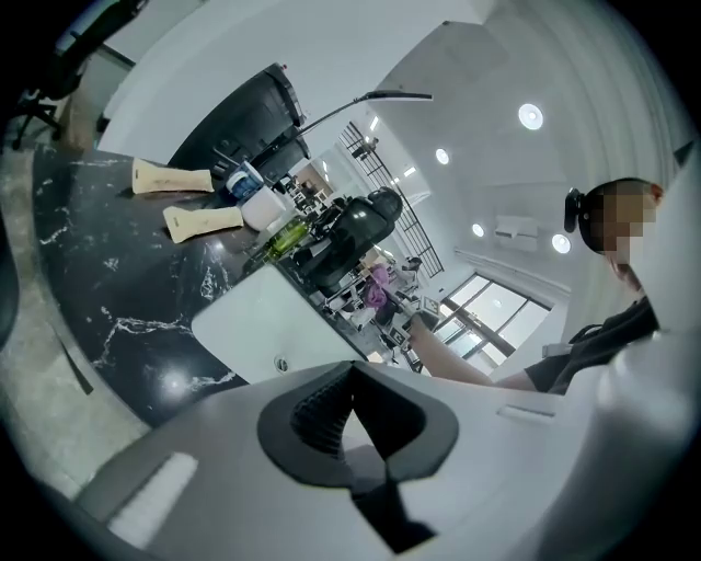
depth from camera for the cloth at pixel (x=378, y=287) 18.5 inches or so.
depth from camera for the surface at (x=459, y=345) 169.1 inches or so.
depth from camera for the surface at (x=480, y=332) 160.9 inches or so.
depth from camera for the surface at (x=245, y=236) 13.0 inches or so.
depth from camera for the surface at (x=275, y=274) 15.3 inches or so.
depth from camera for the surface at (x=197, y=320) 5.3 inches or so.
